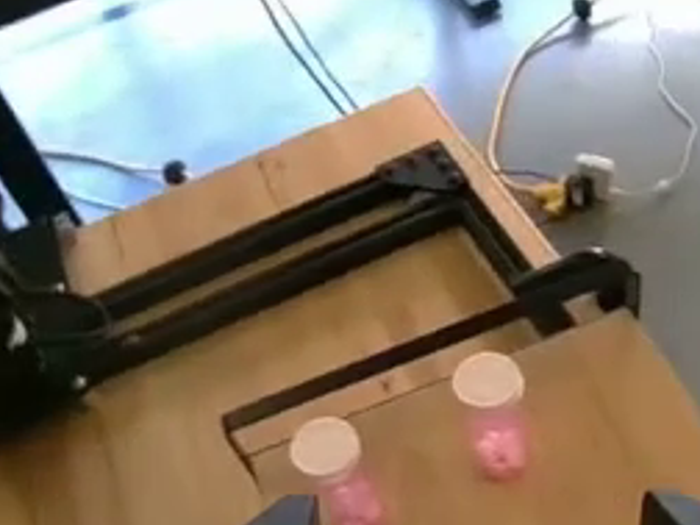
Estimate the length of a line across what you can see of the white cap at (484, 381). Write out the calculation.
Actual size ~ 2.7 cm
Opposite edges: (454, 381), (523, 381)
Apparent size = 523 - 454 = 69 px
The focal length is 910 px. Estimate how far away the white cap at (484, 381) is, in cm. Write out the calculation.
Depth = focal length * actual size / apparent size = 910 * 2.7 / 69 = 35.6 cm
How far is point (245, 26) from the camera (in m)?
2.590
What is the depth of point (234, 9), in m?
2.653
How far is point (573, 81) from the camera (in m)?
2.193
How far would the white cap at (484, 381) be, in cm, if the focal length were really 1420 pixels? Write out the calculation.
Depth = focal length * actual size / apparent size = 1420 * 2.7 / 69 = 55.6 cm
